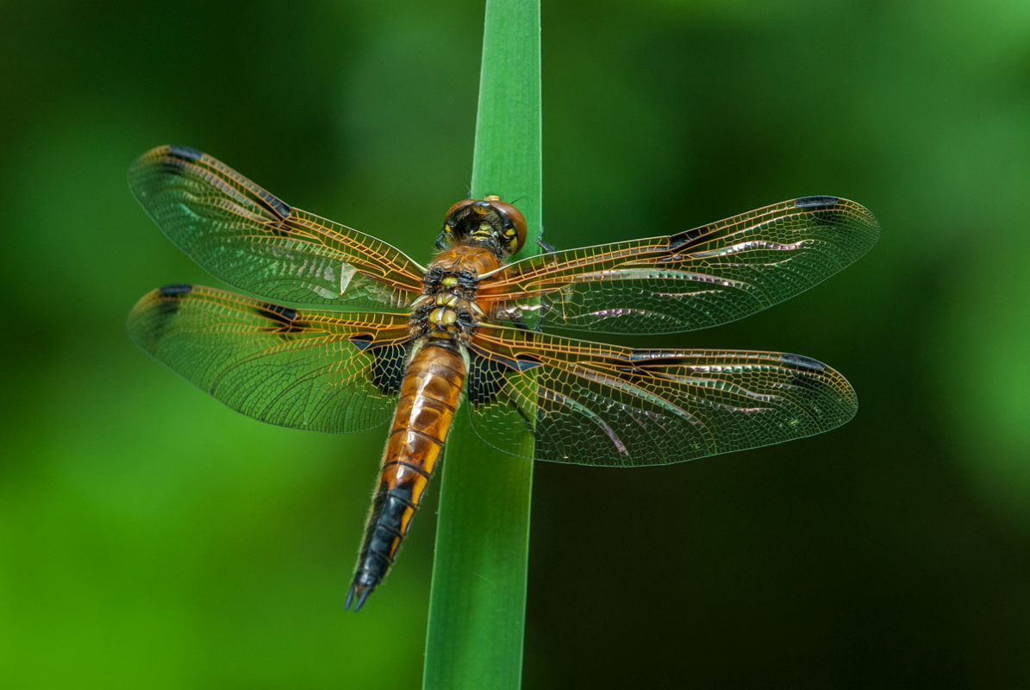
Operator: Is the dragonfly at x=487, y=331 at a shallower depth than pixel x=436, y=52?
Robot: yep
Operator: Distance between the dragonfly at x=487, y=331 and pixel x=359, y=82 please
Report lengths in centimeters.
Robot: 4.9cm
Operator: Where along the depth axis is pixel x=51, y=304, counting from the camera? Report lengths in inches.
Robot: 4.3in
